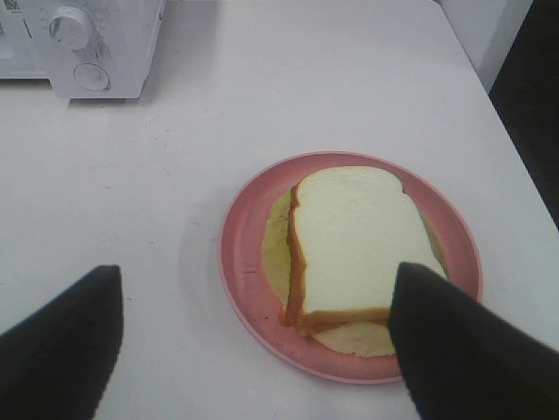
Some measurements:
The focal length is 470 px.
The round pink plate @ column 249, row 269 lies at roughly 39.5 centimetres from the camera.
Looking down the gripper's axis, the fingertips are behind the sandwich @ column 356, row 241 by 21.4 centimetres.
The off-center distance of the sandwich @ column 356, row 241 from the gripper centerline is 8.1 centimetres right.
